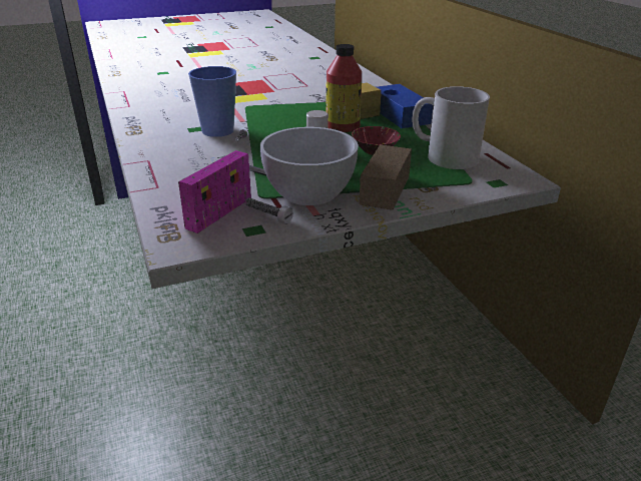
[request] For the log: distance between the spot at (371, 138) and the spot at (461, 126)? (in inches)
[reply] 6.7 inches
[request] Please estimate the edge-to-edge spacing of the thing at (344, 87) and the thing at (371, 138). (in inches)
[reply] 2.0 inches
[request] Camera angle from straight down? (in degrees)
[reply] 58°
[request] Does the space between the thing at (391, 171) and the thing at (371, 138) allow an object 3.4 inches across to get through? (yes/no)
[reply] No
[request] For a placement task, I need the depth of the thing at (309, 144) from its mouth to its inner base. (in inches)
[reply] 2.8 inches
